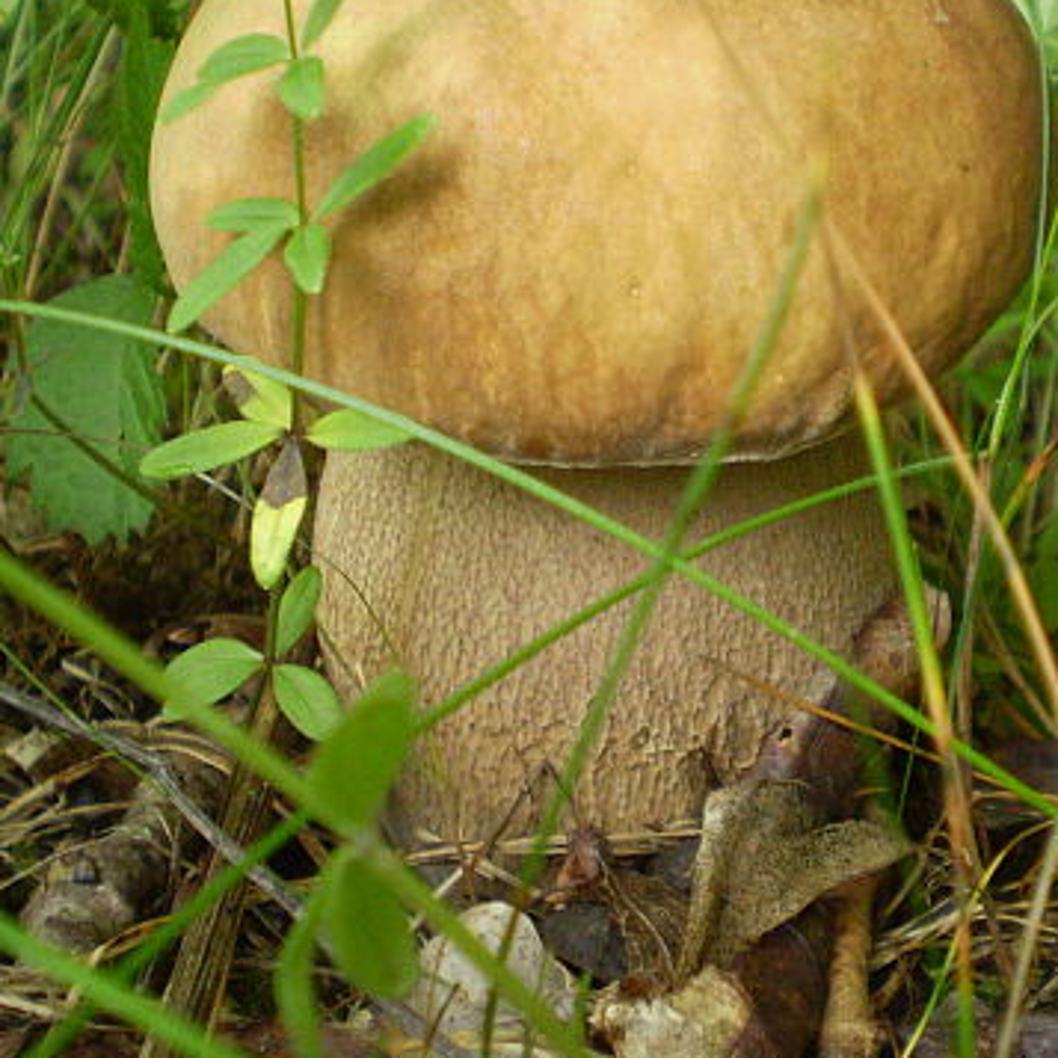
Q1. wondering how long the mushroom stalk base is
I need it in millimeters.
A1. 62

